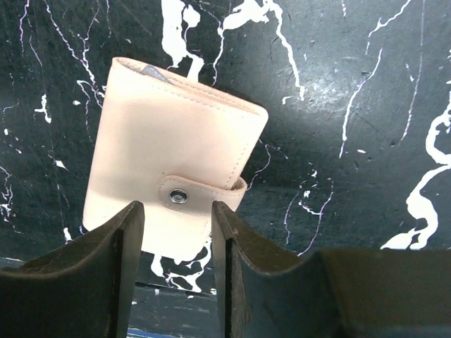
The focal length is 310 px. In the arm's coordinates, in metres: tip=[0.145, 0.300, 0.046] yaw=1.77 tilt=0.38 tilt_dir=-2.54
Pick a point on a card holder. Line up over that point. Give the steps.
Card holder: at (179, 132)
Going straight down, the gripper lands at: (179, 195)
Offset right in the image ≈ 0.000 m
Offset up in the image ≈ 0.034 m
Image right, in the arm's axes = (cos(yaw), sin(yaw)) = (cos(1.77), sin(1.77)) = (-0.198, 0.980)
Image up, in the arm's axes = (-sin(yaw), cos(yaw)) = (-0.980, -0.198)
Move = offset right · image right + offset up · image up = 0.000 · (-0.198, 0.980) + 0.034 · (-0.980, -0.198) = (-0.033, -0.007) m
New position = tip + move = (0.145, 0.300) + (-0.033, -0.007) = (0.112, 0.293) m
Length of the move = √((-0.033)² + (-0.007)²) = 0.034 m
Lined up before moving (within 0.02 m)? 0.034 ≥ 0.02, so no
